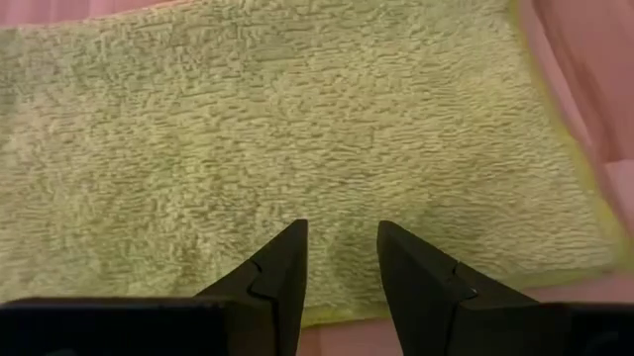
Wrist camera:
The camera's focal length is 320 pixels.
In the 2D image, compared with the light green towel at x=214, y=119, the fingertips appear lower.
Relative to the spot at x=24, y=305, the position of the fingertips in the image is higher.
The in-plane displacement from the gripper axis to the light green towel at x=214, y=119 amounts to 5 cm left and 3 cm up.
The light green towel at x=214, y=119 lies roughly 8 cm from the fingertips.
